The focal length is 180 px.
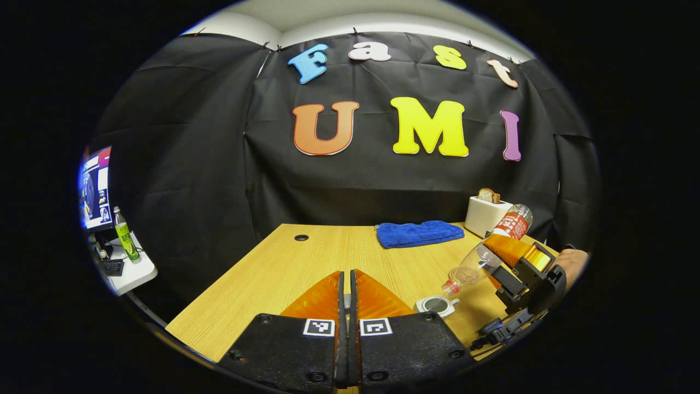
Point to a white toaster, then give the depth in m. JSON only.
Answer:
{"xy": [484, 213], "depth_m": 0.528}

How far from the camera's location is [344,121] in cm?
72.5

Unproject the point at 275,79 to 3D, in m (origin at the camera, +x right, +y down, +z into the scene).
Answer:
(-0.428, -0.799, 0.723)

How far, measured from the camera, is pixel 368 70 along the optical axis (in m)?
0.652

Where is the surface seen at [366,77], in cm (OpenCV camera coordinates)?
(9.1, -69.7, 67.0)

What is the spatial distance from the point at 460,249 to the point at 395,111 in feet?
2.249

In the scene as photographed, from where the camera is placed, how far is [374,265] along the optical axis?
0.441m

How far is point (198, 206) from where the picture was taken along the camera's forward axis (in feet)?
1.703

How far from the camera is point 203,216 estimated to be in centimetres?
53.7

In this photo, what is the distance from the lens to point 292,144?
756 millimetres

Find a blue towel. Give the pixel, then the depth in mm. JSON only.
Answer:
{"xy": [419, 232], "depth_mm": 593}

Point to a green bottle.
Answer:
[127,241]

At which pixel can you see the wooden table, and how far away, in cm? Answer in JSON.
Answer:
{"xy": [284, 268], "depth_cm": 40.4}

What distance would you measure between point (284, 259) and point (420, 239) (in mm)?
442

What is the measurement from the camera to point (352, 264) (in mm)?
447

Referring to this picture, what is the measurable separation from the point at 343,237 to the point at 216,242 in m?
0.571

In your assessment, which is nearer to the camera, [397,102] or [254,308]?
[254,308]

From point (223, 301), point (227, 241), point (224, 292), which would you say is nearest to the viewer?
point (223, 301)

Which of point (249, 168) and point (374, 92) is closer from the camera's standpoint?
point (374, 92)

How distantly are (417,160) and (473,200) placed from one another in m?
0.313

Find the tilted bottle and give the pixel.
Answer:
[486,254]

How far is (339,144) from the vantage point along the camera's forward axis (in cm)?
73.0

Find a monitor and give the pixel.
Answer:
(95, 186)
